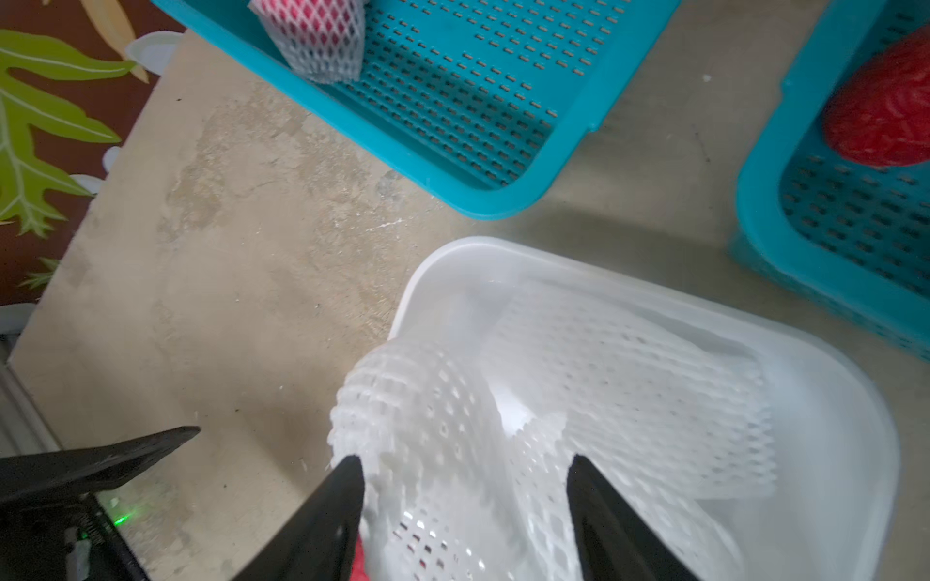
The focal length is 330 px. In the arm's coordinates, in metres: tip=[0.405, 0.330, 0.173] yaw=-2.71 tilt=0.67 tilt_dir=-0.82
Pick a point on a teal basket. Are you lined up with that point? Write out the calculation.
Teal basket: pixel (488, 83)
Spot straight below the gripper: (515, 398)
Offset right in the picture: about -0.016 m
Offset up in the picture: about 0.240 m
Picture right, in the arm's axes = (cos(yaw), sin(yaw)) = (cos(-2.71), sin(-2.71)) = (-0.908, -0.418)
Picture up, in the arm's axes = (-sin(yaw), cos(yaw)) = (0.418, -0.908)
Move = offset right * picture right + offset up * picture up = -0.016 * (-0.908, -0.418) + 0.240 * (0.418, -0.908) = (0.115, -0.211) m
New position = tip + move = (0.405, 0.330) + (0.115, -0.211) = (0.520, 0.119) m
Length of the move = sqrt(0.115^2 + (-0.211)^2) = 0.240 m
Lined up (within 0.02 m)? 0.240 >= 0.02, so no
